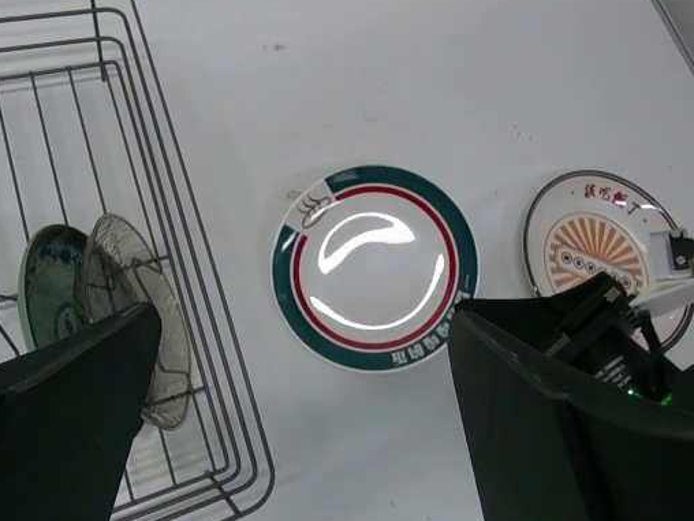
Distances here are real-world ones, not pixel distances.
Operator: Determine the distance from point (257, 334) to point (582, 62).
Robot: about 51.1 cm
Operator: Checking: how far is point (288, 506) from my camera right now?
Robot: about 41.8 cm
Operator: How far away does point (582, 62) sit from the point where this was shot?
Robot: about 65.5 cm
